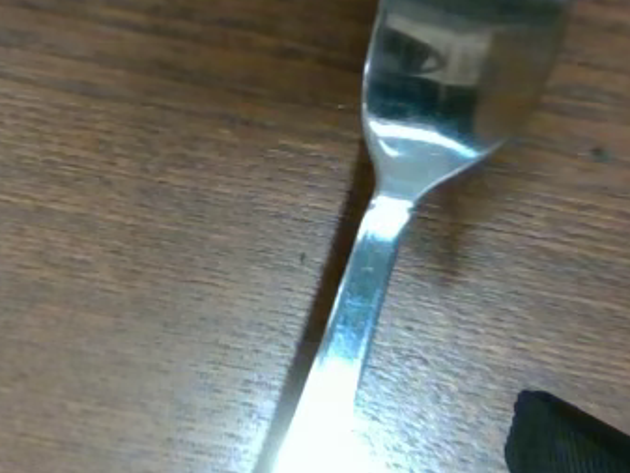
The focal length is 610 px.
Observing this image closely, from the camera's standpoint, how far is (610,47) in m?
0.11

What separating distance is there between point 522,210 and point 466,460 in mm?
56

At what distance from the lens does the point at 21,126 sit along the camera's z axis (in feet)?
0.33

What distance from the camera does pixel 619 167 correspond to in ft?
0.39

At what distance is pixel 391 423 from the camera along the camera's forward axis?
0.13 m

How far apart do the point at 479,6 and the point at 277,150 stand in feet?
0.13

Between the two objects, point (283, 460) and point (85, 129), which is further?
point (283, 460)

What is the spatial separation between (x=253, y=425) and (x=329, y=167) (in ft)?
0.19

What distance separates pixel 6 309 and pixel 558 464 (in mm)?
97

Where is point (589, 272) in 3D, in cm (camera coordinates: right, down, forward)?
(5.1, 0.6, 12.4)

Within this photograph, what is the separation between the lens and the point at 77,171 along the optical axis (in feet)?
0.35

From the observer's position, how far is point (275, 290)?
118 millimetres

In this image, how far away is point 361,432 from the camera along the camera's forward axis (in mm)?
132

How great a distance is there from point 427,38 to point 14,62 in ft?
0.23

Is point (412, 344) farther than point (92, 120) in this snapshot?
Yes

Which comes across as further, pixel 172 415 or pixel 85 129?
pixel 172 415

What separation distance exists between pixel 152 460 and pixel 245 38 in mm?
90

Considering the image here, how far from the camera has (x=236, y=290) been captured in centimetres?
11.7

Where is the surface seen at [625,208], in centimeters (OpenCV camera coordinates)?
(5.5, -0.5, 12.0)

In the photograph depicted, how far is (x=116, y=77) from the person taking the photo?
0.330 feet

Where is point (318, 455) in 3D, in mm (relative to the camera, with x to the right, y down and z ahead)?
(0, 46, 132)
